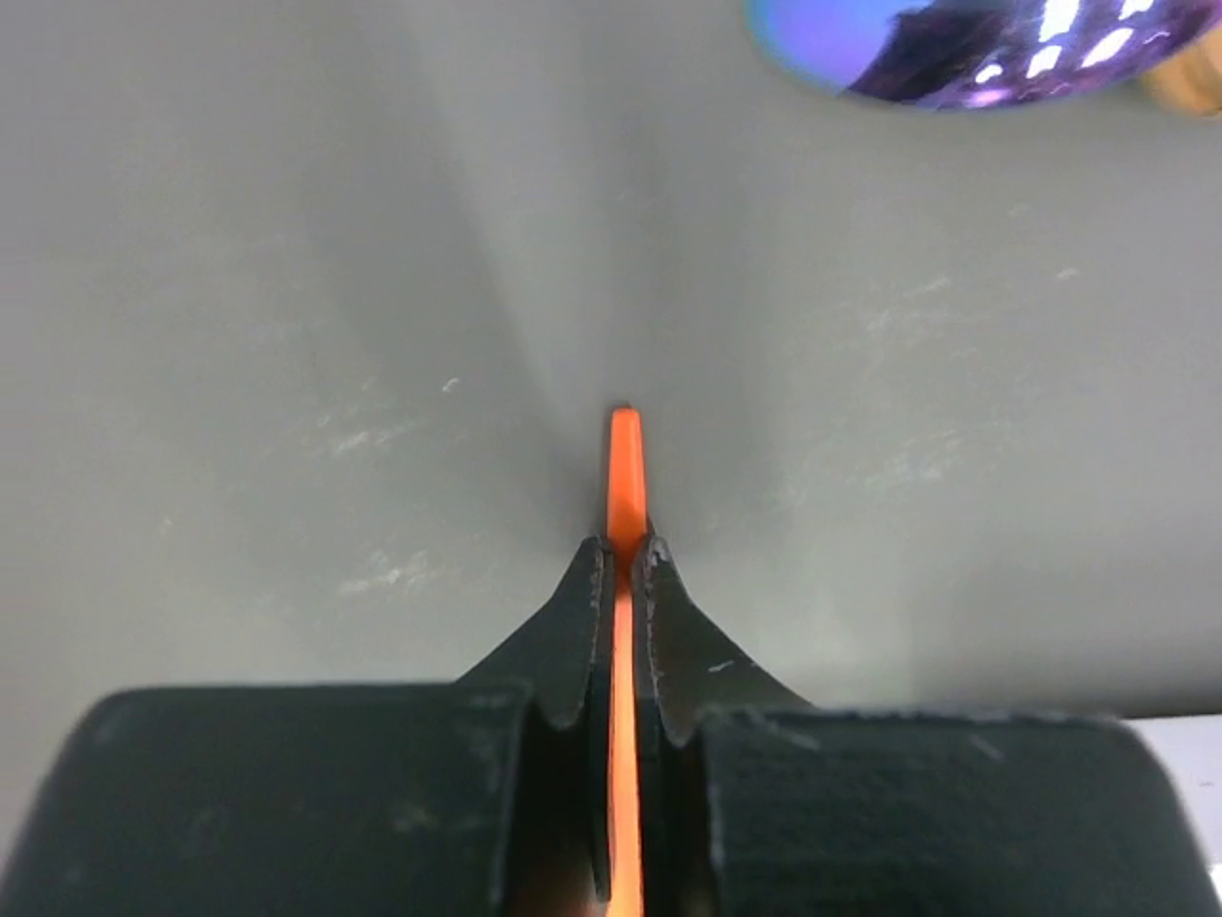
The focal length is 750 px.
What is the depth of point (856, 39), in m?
0.105
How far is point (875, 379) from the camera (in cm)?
13.3
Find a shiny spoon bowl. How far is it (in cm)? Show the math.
Pixel: (919, 52)
Edge pixels: (768, 54), (1171, 54)
Apparent span = 1171 − 768 = 403 px
Actual span ≈ 5.3 cm
Distance from the camera = focal length × actual span / apparent span = 750 × 5.3 / 403 = 9.9 cm
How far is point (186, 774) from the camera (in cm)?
3.2
